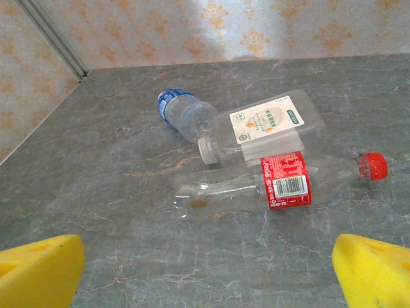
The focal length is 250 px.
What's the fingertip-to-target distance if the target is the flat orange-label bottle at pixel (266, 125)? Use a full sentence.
The distance separating the flat orange-label bottle at pixel (266, 125) from the fingertips is 10.1 in.
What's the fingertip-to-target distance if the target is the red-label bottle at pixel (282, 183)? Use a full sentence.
The distance separating the red-label bottle at pixel (282, 183) from the fingertips is 7.4 in.
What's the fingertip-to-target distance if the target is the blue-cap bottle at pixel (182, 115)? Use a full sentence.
The distance separating the blue-cap bottle at pixel (182, 115) from the fingertips is 11.4 in.
